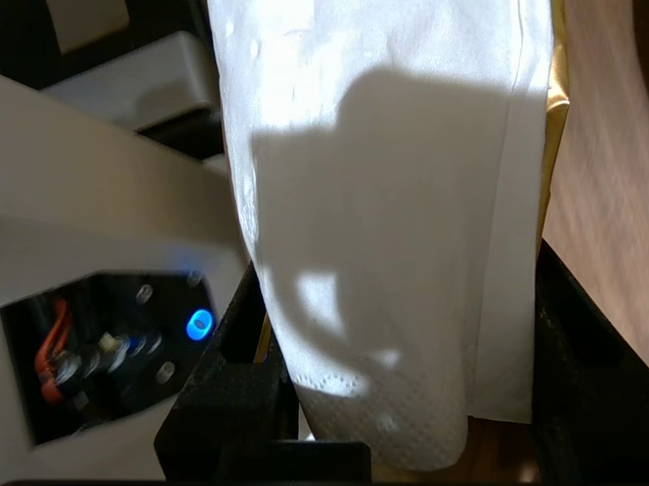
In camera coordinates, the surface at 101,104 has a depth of 0.328 m.
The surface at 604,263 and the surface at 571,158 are 0.056 m apart.
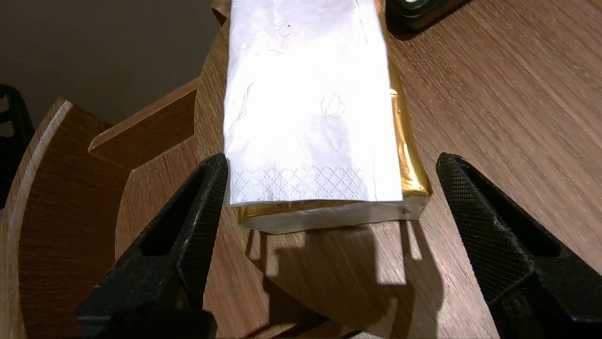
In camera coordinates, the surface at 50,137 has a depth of 0.291 m.
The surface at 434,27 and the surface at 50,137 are 0.362 m apart.
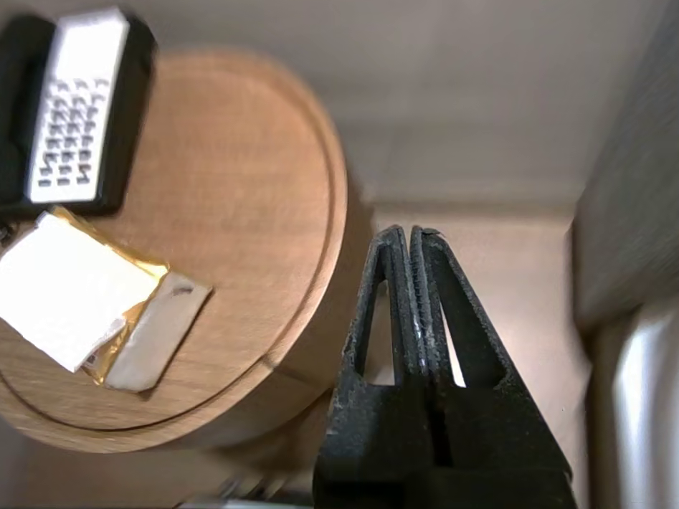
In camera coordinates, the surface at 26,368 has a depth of 0.419 m.
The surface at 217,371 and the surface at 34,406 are 0.170 m apart.
